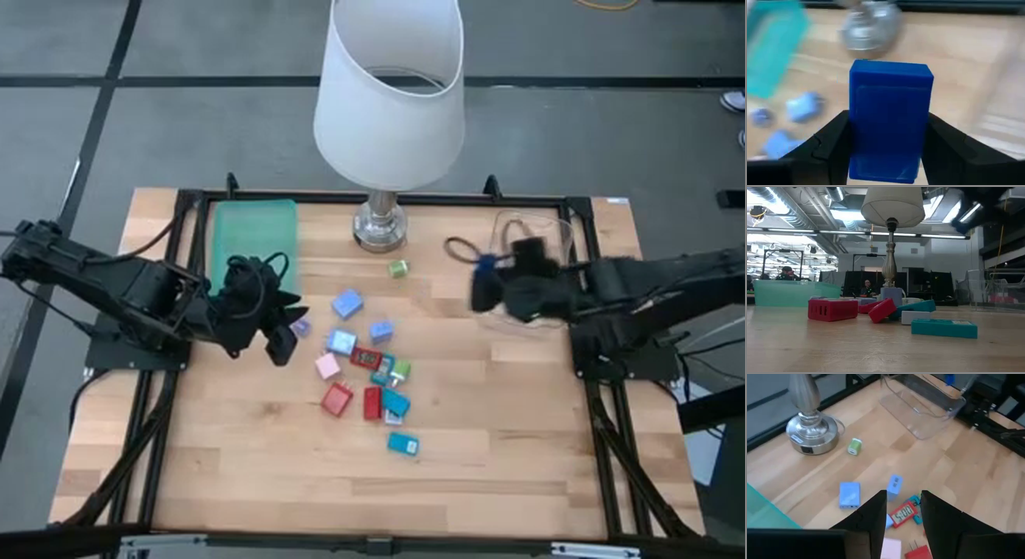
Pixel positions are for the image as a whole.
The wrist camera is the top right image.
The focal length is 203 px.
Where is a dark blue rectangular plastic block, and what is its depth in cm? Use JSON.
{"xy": [891, 120], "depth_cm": 8.7}
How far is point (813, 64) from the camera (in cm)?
47.2
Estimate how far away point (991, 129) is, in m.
0.280
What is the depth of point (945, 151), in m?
0.071
